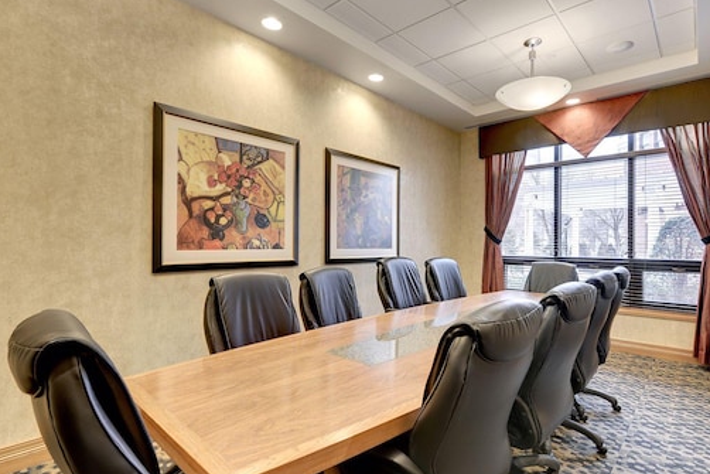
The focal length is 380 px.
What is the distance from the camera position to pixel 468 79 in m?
3.95

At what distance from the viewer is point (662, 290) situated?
3.75 metres

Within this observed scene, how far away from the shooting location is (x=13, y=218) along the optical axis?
7.16ft

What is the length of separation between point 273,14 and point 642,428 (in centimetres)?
384

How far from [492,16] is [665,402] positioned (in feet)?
10.7

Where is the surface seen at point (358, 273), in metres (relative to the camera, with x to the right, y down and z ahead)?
(0.06, 0.38, 4.03)

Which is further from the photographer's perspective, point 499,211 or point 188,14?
point 499,211

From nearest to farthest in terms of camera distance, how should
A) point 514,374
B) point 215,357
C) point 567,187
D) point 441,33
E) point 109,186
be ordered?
point 514,374, point 215,357, point 109,186, point 441,33, point 567,187

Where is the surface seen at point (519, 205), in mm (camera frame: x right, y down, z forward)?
(2274, -431, 4917)

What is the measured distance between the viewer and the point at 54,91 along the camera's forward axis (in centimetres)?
228

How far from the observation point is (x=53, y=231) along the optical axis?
2293 millimetres

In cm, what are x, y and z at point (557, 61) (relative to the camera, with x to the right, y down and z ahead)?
(199, -172, 342)

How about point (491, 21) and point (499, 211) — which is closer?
point (491, 21)

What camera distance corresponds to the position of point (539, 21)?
9.22 ft

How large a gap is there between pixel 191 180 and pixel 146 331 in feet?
3.43

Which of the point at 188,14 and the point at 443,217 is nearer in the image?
the point at 188,14

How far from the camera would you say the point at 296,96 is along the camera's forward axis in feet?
11.3

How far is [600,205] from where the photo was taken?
419cm

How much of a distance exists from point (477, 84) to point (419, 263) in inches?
90.6

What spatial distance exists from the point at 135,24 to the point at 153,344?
208 cm

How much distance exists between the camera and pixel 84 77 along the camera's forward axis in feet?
7.76

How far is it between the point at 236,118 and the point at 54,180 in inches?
48.4

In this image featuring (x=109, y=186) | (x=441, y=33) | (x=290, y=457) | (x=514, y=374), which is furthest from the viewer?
(x=441, y=33)
